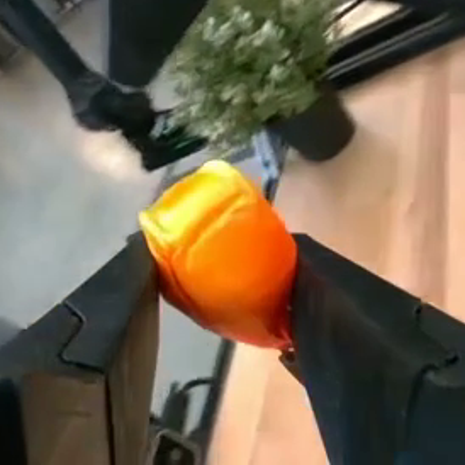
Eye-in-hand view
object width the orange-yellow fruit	0.024 metres
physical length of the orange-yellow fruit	0.036 metres
